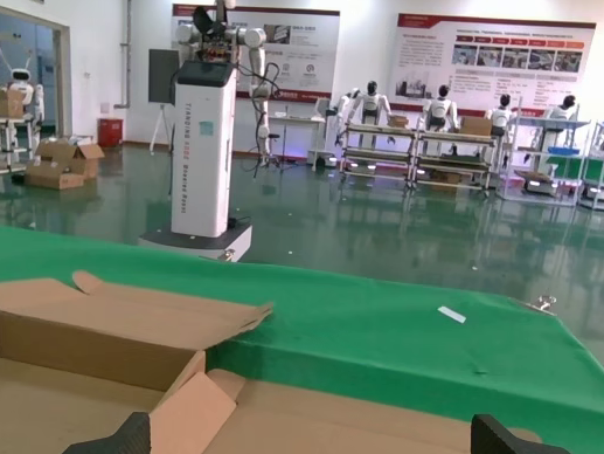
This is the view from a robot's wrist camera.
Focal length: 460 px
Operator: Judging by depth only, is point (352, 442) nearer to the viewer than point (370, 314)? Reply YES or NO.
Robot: YES
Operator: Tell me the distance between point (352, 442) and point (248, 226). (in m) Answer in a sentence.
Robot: I get 2.576 metres.
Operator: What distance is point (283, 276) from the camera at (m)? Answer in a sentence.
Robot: Its depth is about 0.767 metres.
